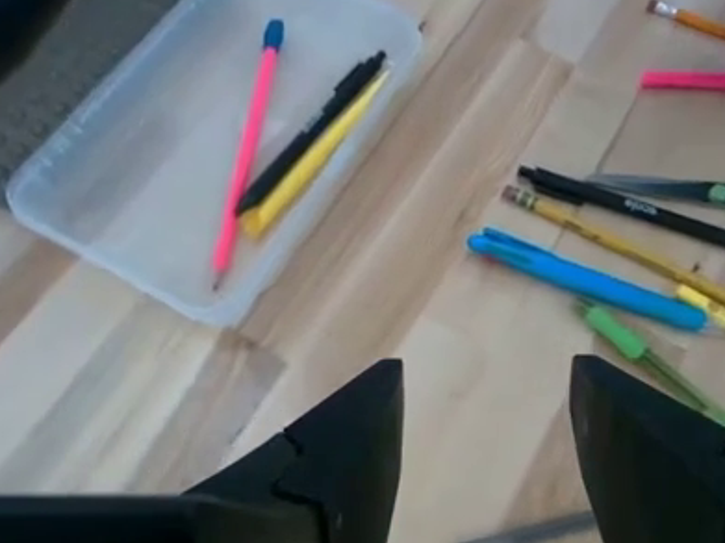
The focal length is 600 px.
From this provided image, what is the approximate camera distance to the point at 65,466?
30.5 cm

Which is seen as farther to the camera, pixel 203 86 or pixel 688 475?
pixel 203 86

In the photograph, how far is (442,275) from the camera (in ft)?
1.09

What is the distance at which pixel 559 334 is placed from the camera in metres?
0.31

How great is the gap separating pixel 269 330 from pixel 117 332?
7.9 centimetres

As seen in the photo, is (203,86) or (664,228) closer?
(664,228)

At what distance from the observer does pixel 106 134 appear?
0.36 metres

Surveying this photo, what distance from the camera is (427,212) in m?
0.35

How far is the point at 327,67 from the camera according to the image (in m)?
0.39

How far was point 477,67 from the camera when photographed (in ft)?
1.27

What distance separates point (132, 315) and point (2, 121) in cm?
15.2

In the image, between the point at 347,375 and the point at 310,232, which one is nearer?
the point at 347,375

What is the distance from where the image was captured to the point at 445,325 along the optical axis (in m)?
0.32

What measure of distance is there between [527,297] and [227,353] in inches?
6.41

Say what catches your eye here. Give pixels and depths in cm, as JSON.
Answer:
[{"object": "black pen", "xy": [636, 212], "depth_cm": 33.4}]

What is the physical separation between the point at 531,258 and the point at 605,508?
245mm

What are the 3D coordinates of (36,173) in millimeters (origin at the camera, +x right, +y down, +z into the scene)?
(-165, -50, 329)

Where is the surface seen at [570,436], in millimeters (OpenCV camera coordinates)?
(105, 84, 293)
